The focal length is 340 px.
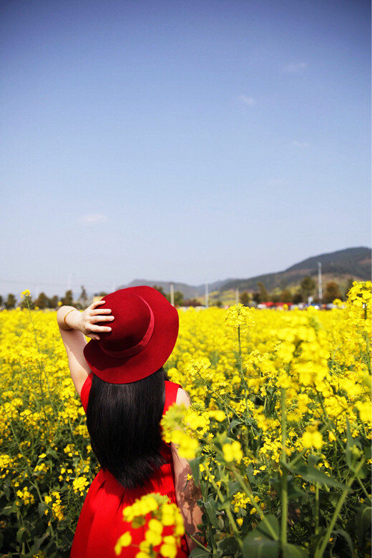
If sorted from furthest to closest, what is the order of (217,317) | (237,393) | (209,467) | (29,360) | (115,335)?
(217,317), (237,393), (29,360), (209,467), (115,335)

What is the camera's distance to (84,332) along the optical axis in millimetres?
1084

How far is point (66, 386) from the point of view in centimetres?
256

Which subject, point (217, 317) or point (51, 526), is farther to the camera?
point (217, 317)

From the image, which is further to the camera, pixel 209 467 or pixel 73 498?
pixel 73 498

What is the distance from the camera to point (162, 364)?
1.08 m

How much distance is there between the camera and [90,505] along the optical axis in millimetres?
1243

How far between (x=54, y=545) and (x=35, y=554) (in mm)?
116

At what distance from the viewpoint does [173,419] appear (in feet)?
2.15

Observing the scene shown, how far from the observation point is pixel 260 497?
1.05 metres

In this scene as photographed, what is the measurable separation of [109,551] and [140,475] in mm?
268

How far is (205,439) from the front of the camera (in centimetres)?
102

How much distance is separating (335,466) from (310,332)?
1.00m

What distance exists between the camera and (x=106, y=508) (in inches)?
46.3

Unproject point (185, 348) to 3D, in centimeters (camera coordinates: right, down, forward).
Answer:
(-1, 110, 535)

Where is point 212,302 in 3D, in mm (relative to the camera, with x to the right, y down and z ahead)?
(2951, 2557, 37312)

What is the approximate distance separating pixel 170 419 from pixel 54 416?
225cm

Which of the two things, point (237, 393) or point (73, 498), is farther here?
point (237, 393)

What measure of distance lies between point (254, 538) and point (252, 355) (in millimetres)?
1000

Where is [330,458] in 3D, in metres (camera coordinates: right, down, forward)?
(0.65, 0.81, 1.52)

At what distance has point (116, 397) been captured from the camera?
1.07 m

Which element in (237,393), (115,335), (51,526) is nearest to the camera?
(115,335)

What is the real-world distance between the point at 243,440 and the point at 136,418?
0.86 metres
